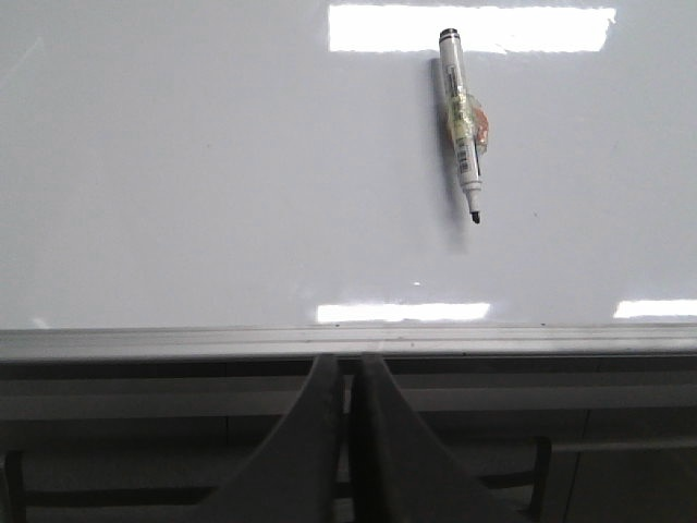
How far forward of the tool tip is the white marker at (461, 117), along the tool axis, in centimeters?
26.0 centimeters
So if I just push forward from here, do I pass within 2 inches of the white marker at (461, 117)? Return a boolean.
false
